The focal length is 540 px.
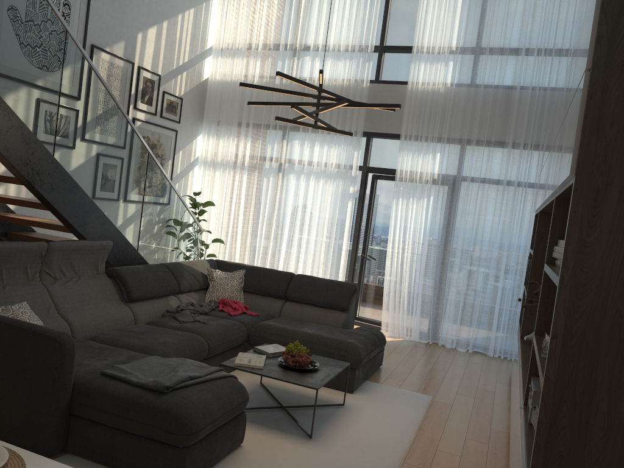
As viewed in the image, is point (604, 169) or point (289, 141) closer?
point (604, 169)

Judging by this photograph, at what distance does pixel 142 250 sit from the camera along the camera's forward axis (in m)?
4.96

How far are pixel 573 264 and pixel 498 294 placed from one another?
4.37 meters

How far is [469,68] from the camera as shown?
6351 millimetres

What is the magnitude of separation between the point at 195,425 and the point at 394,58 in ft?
18.2

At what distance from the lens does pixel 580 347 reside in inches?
77.2

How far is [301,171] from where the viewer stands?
282 inches

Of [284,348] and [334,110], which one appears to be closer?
[284,348]

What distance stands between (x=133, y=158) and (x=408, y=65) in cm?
380

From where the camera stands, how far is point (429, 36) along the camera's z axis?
6458mm

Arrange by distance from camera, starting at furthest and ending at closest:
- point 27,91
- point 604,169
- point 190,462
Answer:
point 27,91 → point 190,462 → point 604,169

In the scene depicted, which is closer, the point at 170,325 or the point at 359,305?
the point at 170,325

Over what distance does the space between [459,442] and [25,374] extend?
272cm

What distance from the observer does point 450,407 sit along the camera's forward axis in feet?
14.2

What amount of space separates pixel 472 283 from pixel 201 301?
3.11 meters

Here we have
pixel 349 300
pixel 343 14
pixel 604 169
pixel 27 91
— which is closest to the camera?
pixel 604 169

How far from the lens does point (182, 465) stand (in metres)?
2.58

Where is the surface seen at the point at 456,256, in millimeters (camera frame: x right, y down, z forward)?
(1689, 267, 6307)

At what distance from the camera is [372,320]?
7.10m

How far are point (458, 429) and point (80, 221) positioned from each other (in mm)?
3219

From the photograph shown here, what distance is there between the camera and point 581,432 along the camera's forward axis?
6.44 ft

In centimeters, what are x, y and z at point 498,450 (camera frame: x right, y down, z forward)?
(125, 145, 361)

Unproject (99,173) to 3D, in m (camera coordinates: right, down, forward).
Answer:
(-1.70, -0.49, 4.33)
